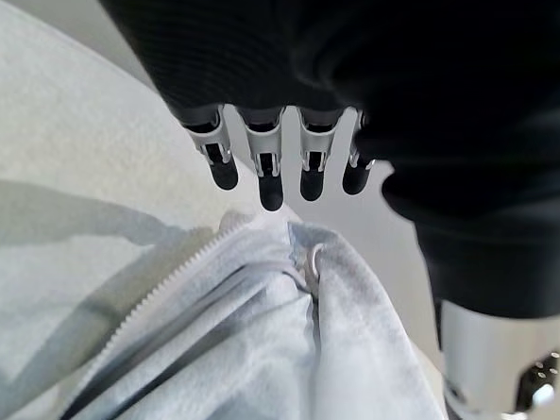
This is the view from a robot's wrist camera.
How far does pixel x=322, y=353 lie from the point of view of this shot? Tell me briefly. The camera is 157 mm from pixel x=322, y=353.
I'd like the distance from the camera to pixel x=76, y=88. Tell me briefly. I'd say 185 mm.
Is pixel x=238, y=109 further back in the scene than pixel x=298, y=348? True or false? false
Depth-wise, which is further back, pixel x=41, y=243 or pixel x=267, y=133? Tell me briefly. Pixel x=41, y=243, by depth.
